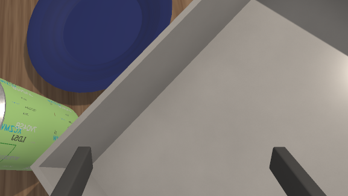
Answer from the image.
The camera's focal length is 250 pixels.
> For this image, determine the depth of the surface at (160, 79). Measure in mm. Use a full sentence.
The estimated depth of the surface at (160, 79) from the camera is 248 mm.
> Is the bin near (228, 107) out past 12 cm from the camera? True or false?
True
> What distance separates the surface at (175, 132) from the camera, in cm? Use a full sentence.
The surface at (175, 132) has a depth from the camera of 25.4 cm.
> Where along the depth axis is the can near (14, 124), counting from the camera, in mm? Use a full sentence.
The can near (14, 124) is at a depth of 187 mm.
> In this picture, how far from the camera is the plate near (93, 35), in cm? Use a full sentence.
From where the picture was taken, the plate near (93, 35) is about 31.0 cm away.
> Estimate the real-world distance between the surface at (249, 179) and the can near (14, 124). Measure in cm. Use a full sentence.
A straight line from the surface at (249, 179) to the can near (14, 124) would be 19.8 cm long.
